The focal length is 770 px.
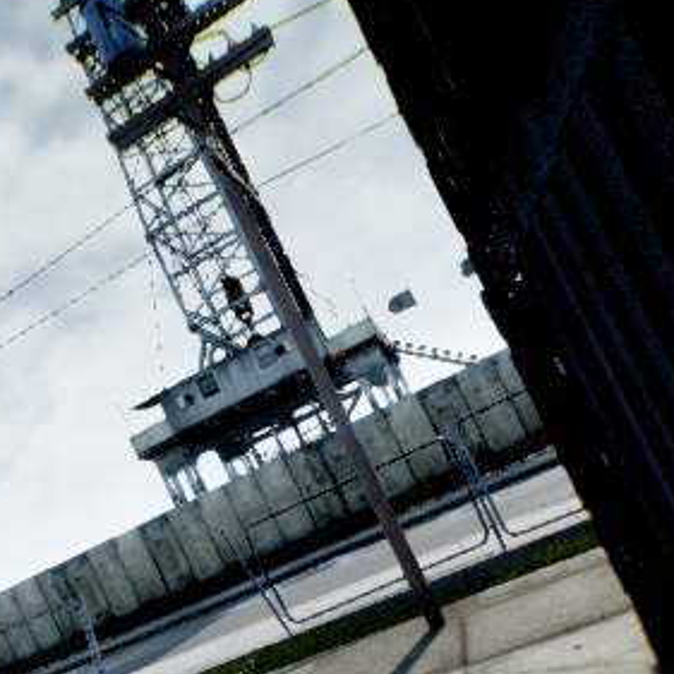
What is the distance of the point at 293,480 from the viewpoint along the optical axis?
1035 inches

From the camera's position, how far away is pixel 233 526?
26415 mm

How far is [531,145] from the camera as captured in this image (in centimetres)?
264

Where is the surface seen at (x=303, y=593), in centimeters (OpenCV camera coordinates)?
(-77, 632, 1827)

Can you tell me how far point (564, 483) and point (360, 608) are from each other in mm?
7504

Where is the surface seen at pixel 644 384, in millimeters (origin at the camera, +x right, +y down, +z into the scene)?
(922, 175, 2577)

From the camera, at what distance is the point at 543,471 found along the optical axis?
22.2 metres

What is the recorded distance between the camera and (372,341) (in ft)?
103

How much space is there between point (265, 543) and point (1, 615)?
11.4 meters

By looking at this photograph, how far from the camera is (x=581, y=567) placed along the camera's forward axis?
9354mm

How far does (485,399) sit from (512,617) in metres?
17.6

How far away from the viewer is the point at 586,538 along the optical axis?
34.9 feet

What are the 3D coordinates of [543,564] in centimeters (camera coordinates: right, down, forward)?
(266, 300, 1018)

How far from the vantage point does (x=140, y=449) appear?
101ft

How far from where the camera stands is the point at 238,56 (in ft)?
33.3
